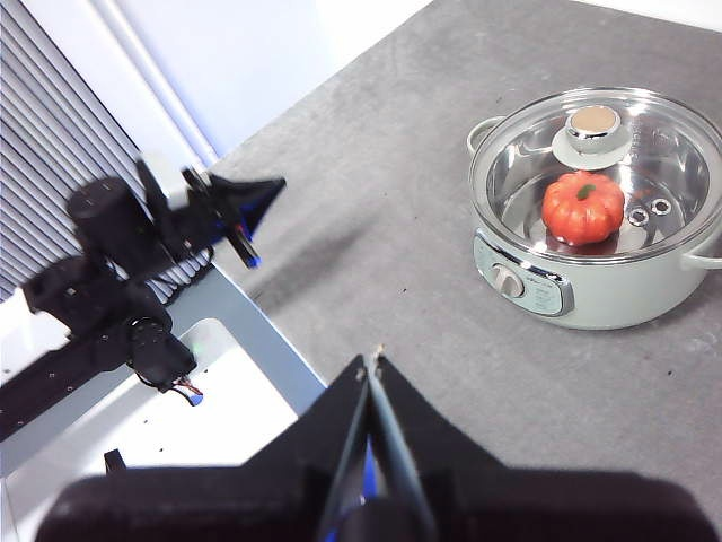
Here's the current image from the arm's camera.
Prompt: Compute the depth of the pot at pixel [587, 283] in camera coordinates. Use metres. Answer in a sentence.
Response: The distance from the camera to the pot at pixel [587, 283] is 0.462 m.

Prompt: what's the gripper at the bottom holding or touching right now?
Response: nothing, it looks empty

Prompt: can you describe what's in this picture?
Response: a robot gripper points over a grey surface toward a pale electric pot with a glass lid and a small orange-red pumpkin visible through it, while another black robot arm sits on the left.

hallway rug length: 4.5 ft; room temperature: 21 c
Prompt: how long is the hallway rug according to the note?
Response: 4.5 ft

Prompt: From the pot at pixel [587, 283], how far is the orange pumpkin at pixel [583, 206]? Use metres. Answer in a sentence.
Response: A string stretched from the pot at pixel [587, 283] to the orange pumpkin at pixel [583, 206] would measure 0.093 m.

